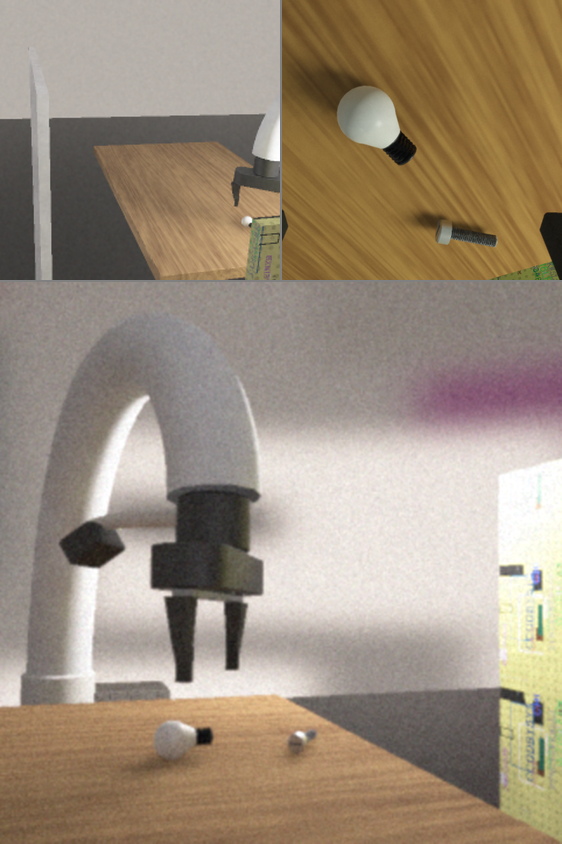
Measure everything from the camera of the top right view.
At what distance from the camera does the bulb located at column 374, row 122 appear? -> 148 millimetres
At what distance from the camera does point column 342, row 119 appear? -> 150 millimetres
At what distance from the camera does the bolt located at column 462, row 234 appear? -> 213 millimetres
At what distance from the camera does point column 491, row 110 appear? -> 173 millimetres
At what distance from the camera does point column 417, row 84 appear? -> 166 millimetres
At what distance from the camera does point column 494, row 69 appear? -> 160 millimetres
